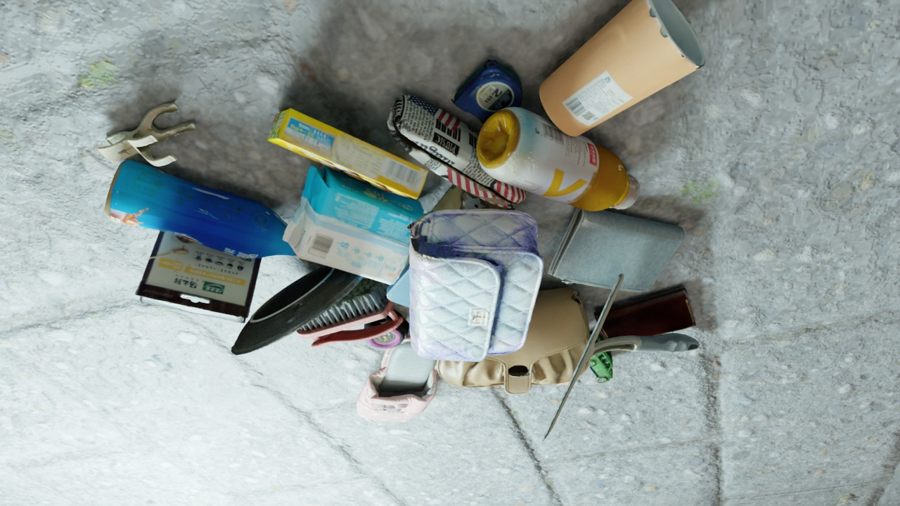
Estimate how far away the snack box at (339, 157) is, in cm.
61.3
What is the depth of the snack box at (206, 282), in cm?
71.1
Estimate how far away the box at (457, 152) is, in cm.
62.7
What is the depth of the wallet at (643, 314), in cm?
87.6
